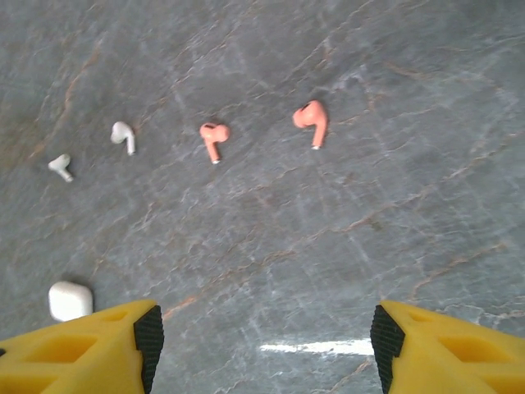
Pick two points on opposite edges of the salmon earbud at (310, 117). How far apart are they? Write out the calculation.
Physical span ≈ 2.4 cm
Opposite edges: (303, 107), (323, 135)
Apparent span = √((323 − 303)² + (135 − 107)²) = 34 px
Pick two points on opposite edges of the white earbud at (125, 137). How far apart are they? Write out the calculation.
Physical span ≈ 2.5 cm
Opposite edges: (112, 128), (134, 144)
Apparent span = √((134 − 112)² + (144 − 128)²) = 27 px
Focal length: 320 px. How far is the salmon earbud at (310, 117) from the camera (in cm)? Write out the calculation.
Distance = focal length × physical span ÷ apparent span = 320 × 2.4 ÷ 34 = 22.6 cm
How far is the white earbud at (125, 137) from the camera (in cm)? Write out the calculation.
Distance = focal length × physical span ÷ apparent span = 320 × 2.5 ÷ 27 = 29.6 cm
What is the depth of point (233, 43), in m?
0.256
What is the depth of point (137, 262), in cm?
32.3
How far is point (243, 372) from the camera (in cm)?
27.4
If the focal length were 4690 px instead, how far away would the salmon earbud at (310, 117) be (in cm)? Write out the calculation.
Distance = focal length × physical span ÷ apparent span = 4690 × 2.4 ÷ 34 = 331.1 cm
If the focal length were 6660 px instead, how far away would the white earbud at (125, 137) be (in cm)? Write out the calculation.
Distance = focal length × physical span ÷ apparent span = 6660 × 2.5 ÷ 27 = 616.7 cm
